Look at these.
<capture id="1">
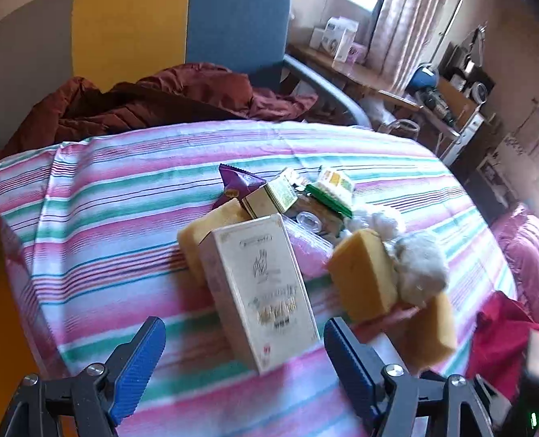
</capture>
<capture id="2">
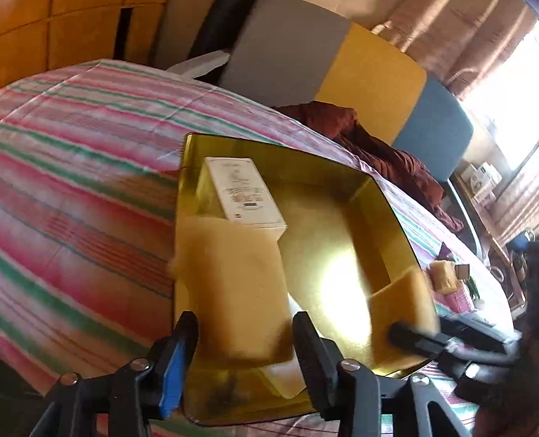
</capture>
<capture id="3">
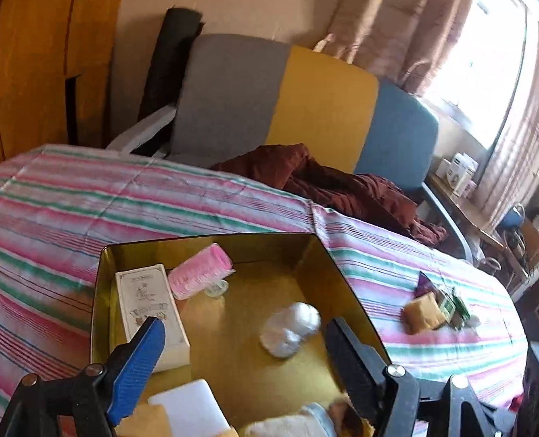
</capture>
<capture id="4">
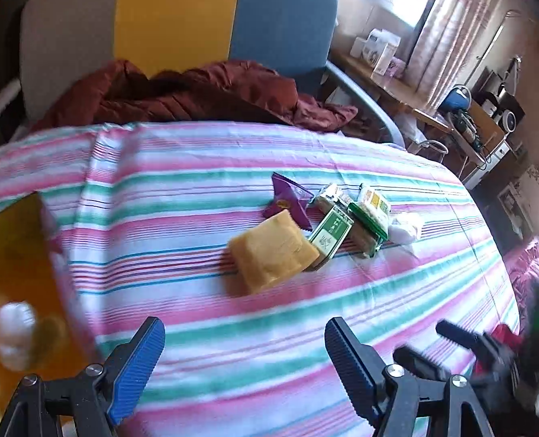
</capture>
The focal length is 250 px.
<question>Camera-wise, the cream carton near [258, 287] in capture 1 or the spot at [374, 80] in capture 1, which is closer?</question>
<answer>The cream carton near [258, 287] in capture 1.</answer>
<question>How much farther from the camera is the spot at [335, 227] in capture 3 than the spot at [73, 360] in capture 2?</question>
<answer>14.1 in.</answer>
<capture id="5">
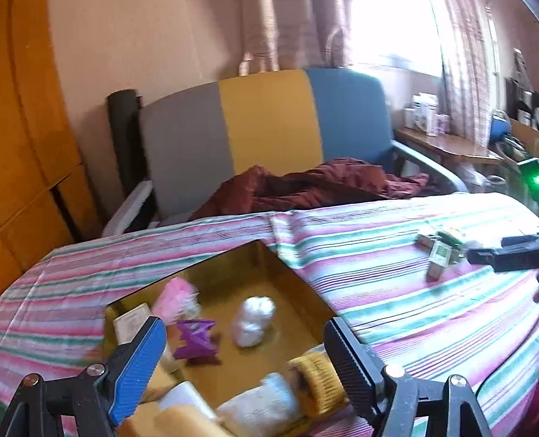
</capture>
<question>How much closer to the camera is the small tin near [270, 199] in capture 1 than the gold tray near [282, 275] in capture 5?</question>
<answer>5.4 in.</answer>
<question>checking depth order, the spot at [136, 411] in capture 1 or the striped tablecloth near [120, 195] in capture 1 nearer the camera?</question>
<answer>The spot at [136, 411] in capture 1.</answer>
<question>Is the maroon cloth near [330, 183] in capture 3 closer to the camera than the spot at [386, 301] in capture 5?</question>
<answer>Nope.</answer>
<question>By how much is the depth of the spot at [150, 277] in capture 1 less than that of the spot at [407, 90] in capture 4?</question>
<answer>33.2 in.</answer>
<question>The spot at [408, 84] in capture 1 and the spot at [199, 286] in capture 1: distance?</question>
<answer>76.2 in.</answer>
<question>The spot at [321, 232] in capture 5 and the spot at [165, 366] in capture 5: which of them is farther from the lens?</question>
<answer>The spot at [321, 232] in capture 5.</answer>
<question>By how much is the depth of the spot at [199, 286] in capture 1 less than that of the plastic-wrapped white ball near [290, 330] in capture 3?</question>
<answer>1.2 in.</answer>
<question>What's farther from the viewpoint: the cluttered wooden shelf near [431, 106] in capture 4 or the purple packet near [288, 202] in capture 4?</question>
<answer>The cluttered wooden shelf.</answer>
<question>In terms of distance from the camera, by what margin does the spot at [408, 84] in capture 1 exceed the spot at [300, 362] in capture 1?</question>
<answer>48.1 in.</answer>
